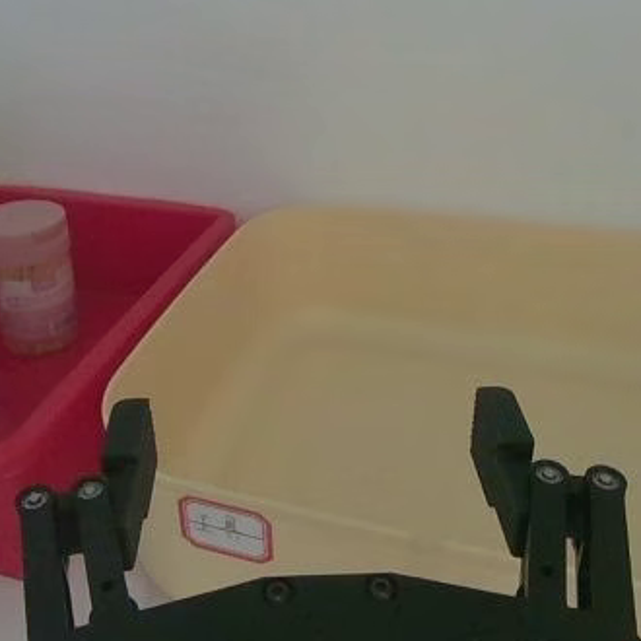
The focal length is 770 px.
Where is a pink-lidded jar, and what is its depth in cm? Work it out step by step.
Pixel: (22, 236)
Edge pixels: (16, 201), (46, 353)
Apparent size = sqrt((46 - 16)^2 + (353 - 201)^2) = 155 px
Physical size ≈ 8.9 cm
Distance = focal length * physical size / apparent size = 770 * 8.9 / 155 = 44.2 cm
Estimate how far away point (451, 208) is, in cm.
44.4
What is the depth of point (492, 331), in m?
0.450
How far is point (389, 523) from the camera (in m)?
0.342
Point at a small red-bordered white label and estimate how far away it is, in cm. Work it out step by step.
Pixel: (230, 531)
Edge pixels: (181, 517), (271, 542)
Apparent size = sqrt((271 - 181)^2 + (542 - 517)^2) = 93 px
Physical size ≈ 3.1 cm
Distance = focal length * physical size / apparent size = 770 * 3.1 / 93 = 25.7 cm
